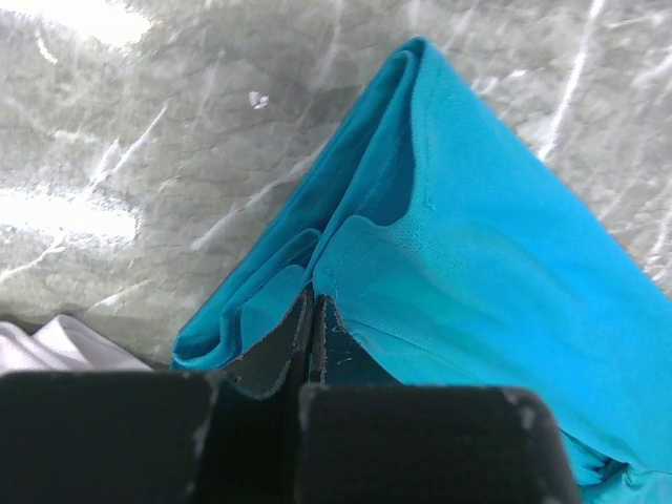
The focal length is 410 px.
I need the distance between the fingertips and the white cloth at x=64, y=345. 10.7 centimeters
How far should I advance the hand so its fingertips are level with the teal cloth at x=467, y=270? 4.4 centimeters
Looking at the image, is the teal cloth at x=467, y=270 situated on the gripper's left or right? right
